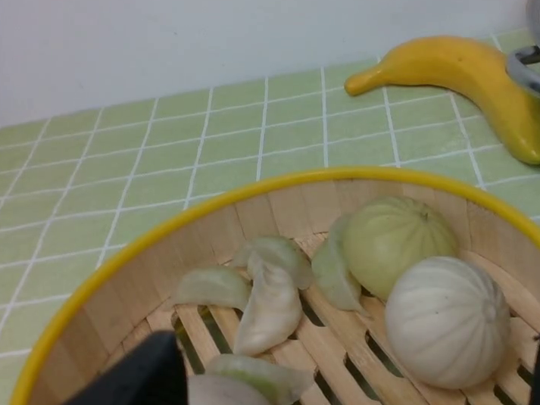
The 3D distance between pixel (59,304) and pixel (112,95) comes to 23.8cm.
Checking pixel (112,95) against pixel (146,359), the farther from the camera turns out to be pixel (112,95).
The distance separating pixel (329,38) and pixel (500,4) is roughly 13.8cm.
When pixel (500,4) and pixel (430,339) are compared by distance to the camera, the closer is pixel (430,339).
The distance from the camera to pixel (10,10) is 53.8cm.
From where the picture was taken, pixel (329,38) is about 54.8cm away.
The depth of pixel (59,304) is 39.3cm.
